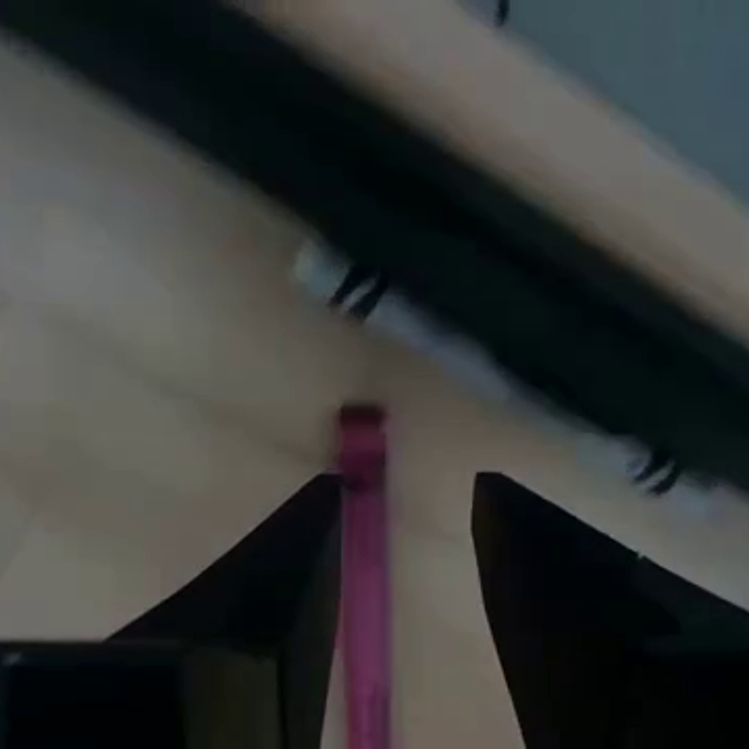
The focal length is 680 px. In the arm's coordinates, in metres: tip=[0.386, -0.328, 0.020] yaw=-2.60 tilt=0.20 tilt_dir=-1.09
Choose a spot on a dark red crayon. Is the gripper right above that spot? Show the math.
Dark red crayon: pixel (363, 550)
Spot straight below the gripper: (407, 466)
Error right in the picture: about -0.008 m
Error up in the picture: about -0.015 m
Picture right, in the arm's axes = (cos(yaw), sin(yaw)) = (cos(-2.60), sin(-2.60)) = (-0.857, -0.516)
Picture up, in the arm's axes = (-sin(yaw), cos(yaw)) = (0.516, -0.857)
Move = error right * picture right + error up * picture up = -0.008 * (-0.857, -0.516) + (-0.015) * (0.516, -0.857) = (-0.001, 0.017) m
Target = tip + move = (0.386, -0.328) + (-0.001, 0.017) = (0.385, -0.311) m
Length of the move = sqrt((-0.001)^2 + 0.017^2) = 0.017 m
Lined up (within 0.02 m)? 0.017 < 0.02, so yes
